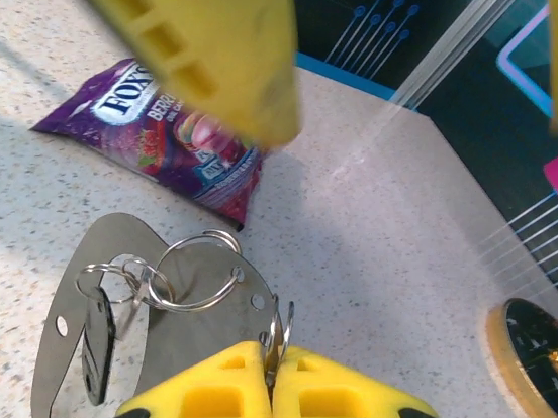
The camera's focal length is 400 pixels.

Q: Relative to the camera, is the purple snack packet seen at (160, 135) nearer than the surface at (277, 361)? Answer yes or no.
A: no
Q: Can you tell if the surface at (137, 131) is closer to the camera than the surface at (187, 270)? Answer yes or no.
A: no
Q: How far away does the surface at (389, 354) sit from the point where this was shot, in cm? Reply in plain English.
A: About 31.3 cm.
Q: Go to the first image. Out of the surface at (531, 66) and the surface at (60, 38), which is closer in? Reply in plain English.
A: The surface at (60, 38) is nearer the lens.
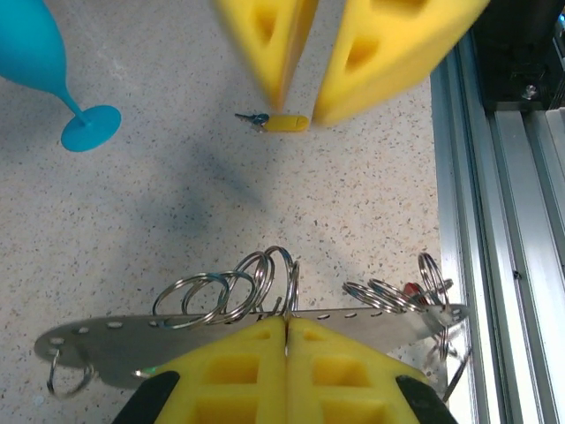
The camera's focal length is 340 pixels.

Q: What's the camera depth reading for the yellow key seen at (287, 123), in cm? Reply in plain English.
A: Maybe 35.1 cm.
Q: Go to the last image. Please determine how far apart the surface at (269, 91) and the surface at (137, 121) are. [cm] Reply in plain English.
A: Straight line: 38.0 cm.
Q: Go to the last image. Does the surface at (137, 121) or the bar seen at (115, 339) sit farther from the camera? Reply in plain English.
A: The surface at (137, 121), by depth.
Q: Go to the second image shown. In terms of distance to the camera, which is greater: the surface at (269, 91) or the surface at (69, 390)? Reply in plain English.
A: The surface at (69, 390) is more distant.
